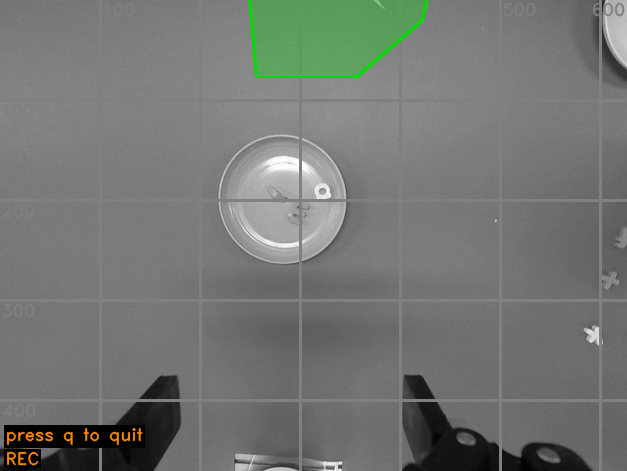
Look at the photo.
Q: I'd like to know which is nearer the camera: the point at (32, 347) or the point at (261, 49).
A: The point at (261, 49) is the nearer one.
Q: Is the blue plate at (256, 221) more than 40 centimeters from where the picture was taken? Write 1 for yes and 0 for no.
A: 1
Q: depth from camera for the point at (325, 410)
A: I'd say 65.5 centimeters.
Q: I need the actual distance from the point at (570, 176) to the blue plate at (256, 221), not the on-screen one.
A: Around 49.5 centimeters.
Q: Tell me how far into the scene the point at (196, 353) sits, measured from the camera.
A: The point at (196, 353) sits about 65.1 centimeters away.
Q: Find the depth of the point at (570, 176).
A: The camera is 58.3 centimeters from the point at (570, 176).
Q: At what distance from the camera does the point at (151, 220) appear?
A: Somewhere near 61.9 centimeters.
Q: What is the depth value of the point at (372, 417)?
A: 65.3 centimeters, roughly.
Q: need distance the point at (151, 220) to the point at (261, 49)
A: ~32.0 centimeters
